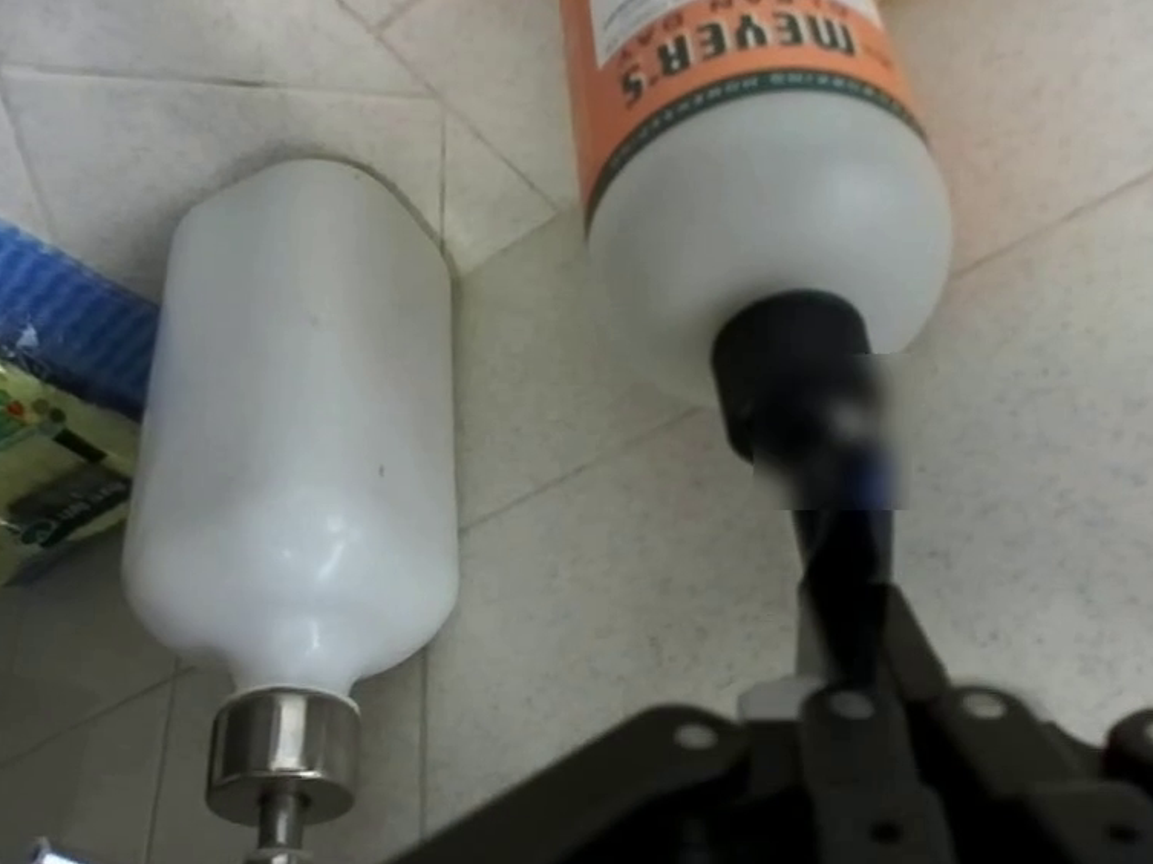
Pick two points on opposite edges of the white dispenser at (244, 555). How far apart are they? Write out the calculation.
Real size ≈ 7.5 cm
Edges: (122, 559), (456, 550)
Size in the image = √((456 − 122)² + (559 − 550)²) = 334 px
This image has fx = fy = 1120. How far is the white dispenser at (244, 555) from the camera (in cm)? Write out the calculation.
Distance = focal length × real size ÷ size in the image = 1120 × 7.5 ÷ 334 = 25.1 cm
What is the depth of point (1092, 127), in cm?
23.1
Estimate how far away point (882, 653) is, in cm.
14.4
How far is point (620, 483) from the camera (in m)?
0.273
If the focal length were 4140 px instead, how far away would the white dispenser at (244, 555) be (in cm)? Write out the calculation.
Distance = focal length × real size ÷ size in the image = 4140 × 7.5 ÷ 334 = 93.0 cm
